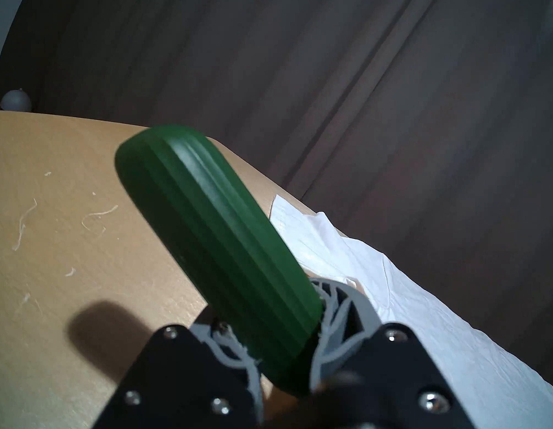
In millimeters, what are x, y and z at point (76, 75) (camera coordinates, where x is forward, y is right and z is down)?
(1275, -1095, -746)

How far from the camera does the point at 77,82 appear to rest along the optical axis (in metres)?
1.280

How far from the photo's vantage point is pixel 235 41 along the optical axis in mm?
1001

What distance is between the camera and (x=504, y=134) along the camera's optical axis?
2.561 feet

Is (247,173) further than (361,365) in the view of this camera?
Yes

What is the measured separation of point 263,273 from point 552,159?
47.10 inches

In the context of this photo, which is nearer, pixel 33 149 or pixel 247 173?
pixel 33 149

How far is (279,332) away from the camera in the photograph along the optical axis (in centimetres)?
8.4

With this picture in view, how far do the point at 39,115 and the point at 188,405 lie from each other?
0.284 metres

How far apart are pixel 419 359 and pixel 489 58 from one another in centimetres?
112.9

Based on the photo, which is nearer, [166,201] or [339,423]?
[339,423]

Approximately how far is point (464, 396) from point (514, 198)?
0.921 m

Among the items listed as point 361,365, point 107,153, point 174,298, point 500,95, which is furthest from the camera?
point 500,95

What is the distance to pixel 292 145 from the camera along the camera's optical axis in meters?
1.015

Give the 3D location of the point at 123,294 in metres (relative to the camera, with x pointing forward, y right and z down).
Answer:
(0.130, -0.077, 0.040)

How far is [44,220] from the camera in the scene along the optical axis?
134 millimetres

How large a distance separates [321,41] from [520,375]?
1.095 meters

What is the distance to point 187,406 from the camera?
57 millimetres

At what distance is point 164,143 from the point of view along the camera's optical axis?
0.075 m

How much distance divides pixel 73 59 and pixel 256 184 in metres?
1.613

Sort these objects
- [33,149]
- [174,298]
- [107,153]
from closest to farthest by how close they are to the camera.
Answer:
[174,298]
[33,149]
[107,153]

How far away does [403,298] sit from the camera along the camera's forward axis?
0.342 meters

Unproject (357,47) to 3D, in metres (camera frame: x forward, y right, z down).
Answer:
(0.880, 0.287, -0.595)
